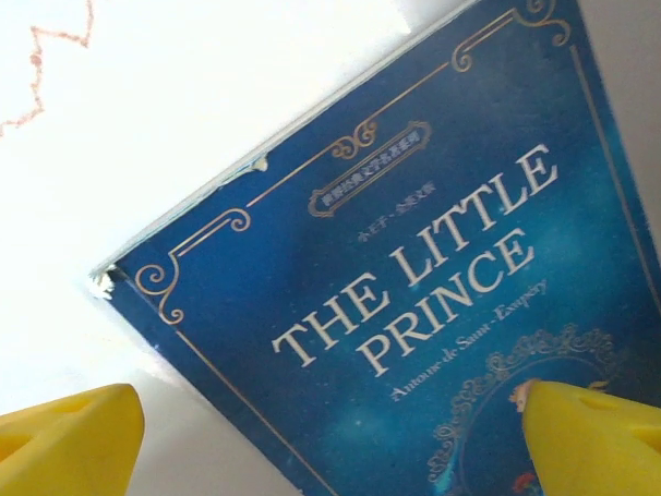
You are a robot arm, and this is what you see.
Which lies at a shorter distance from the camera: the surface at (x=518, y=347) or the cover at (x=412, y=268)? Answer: cover at (x=412, y=268)
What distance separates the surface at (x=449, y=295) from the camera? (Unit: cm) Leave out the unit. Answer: 13.5
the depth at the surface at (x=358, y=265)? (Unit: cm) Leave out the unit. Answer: 12.3
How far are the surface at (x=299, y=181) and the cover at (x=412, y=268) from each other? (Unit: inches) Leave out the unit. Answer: 1.7
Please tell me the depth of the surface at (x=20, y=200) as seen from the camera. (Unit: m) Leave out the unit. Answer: 0.100
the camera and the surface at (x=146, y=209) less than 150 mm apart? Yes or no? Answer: Yes.
